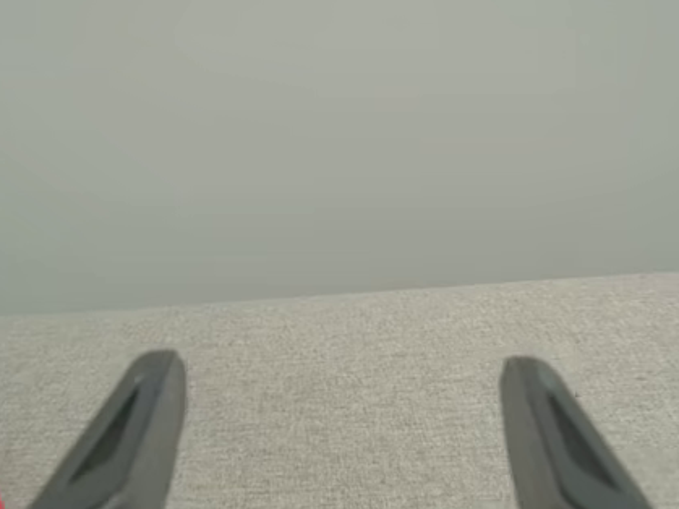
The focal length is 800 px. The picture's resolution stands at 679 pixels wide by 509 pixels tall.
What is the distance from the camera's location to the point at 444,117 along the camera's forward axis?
1.913 ft

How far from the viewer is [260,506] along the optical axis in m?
0.25

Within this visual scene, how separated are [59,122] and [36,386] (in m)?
0.30

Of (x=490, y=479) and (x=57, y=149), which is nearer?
(x=490, y=479)

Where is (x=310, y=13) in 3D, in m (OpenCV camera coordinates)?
(-0.019, -0.161, 0.545)

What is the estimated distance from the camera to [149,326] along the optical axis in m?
0.38

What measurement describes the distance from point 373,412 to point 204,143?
336 millimetres

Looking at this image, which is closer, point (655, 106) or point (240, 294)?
point (655, 106)

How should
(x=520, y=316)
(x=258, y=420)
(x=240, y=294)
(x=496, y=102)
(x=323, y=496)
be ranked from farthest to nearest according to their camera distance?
1. (x=240, y=294)
2. (x=496, y=102)
3. (x=520, y=316)
4. (x=258, y=420)
5. (x=323, y=496)

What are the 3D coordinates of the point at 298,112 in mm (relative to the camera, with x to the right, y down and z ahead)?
(-29, -100, 577)

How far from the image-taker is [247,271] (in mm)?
633

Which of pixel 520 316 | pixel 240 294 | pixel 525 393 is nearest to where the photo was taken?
pixel 525 393

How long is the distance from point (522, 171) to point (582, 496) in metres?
0.54

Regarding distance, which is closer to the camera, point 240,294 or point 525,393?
point 525,393

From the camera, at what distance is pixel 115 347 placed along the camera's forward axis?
0.36 meters

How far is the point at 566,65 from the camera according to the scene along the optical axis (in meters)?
0.57

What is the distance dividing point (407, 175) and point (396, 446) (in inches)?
13.66

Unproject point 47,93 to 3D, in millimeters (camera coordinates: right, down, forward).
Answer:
(-206, -113, 563)

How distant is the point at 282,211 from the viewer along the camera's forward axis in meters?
0.61

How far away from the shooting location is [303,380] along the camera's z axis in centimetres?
32.4

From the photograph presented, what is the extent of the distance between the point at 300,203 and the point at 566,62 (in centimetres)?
21.5

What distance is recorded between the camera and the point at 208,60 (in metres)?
0.56

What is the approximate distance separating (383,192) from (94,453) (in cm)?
52.9
